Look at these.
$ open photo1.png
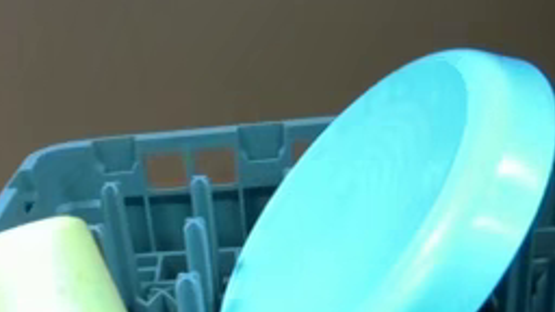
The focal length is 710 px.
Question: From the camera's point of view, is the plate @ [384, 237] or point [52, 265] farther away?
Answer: point [52, 265]

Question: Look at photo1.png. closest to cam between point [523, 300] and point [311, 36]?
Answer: point [523, 300]

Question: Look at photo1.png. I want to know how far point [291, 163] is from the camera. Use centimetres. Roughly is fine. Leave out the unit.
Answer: 45

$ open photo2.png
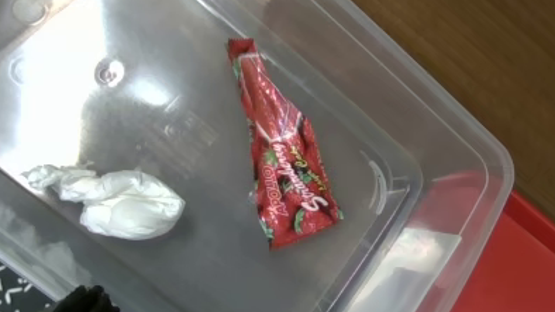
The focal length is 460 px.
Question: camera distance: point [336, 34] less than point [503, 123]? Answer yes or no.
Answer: yes

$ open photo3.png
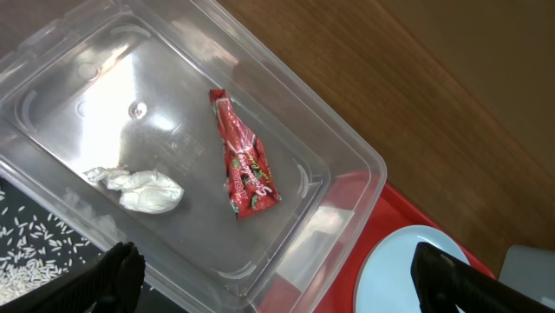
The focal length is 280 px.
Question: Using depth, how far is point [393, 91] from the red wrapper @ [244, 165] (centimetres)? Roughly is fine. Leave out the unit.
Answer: 25

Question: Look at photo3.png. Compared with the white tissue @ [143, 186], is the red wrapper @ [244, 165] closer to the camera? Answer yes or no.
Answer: no

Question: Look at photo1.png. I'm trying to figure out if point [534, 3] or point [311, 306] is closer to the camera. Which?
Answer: point [311, 306]

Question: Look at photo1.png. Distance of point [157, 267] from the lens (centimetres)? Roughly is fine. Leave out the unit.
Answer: 45

